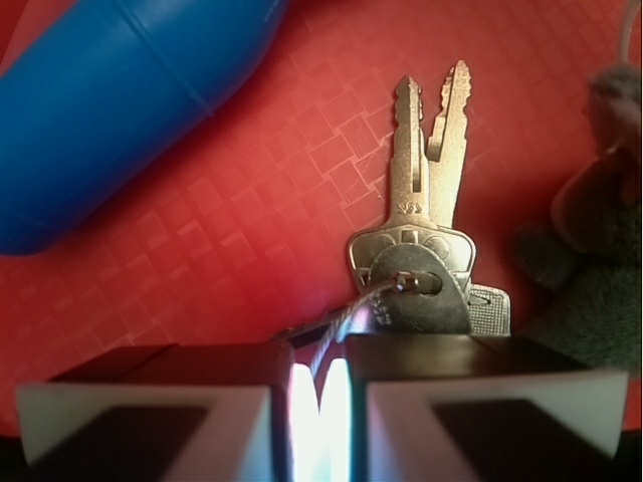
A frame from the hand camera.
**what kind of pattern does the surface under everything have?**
it has a woven-looking pattern of small rectangles.

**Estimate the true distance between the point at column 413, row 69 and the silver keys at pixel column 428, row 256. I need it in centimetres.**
around 4.7 cm

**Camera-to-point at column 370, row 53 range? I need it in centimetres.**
around 8.1 cm

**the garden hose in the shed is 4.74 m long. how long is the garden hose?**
4.74 m

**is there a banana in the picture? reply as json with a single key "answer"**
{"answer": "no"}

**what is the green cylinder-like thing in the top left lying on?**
it's actually blue, not green, and it's lying on a red surface.

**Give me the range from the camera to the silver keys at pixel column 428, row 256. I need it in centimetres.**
around 7.7 cm

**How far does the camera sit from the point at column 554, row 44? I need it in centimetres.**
around 8.1 cm

